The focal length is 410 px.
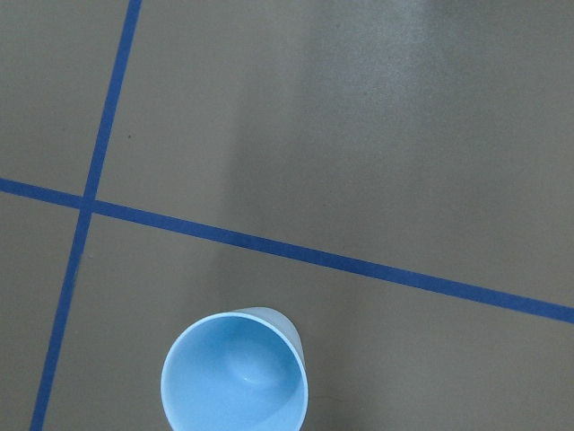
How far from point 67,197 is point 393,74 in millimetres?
254

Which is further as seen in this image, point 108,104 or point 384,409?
point 108,104

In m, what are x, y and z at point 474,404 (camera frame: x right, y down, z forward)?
(0.124, 0.126, 0.273)

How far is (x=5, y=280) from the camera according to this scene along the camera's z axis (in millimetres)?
315

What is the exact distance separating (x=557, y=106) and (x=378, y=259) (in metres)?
0.15

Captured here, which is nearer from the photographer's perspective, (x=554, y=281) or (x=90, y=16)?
(x=554, y=281)

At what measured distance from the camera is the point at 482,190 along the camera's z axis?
0.28 metres

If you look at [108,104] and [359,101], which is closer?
[359,101]

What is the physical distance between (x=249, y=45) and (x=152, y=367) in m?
0.24

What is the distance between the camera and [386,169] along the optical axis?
285 mm

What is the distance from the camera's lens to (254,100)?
11.70 inches

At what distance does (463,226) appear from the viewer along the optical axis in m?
0.28

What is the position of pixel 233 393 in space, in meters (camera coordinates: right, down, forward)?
(-0.034, 0.116, 0.266)

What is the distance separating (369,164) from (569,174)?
0.13 m

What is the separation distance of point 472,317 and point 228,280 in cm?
16.8

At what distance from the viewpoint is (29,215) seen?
1.032ft

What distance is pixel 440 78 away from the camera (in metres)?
0.28

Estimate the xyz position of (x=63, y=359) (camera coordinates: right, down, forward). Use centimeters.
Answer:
(-16.7, 10.8, 30.8)

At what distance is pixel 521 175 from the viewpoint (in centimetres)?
27.4

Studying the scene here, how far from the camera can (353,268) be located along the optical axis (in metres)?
0.28

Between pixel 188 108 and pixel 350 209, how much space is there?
138mm
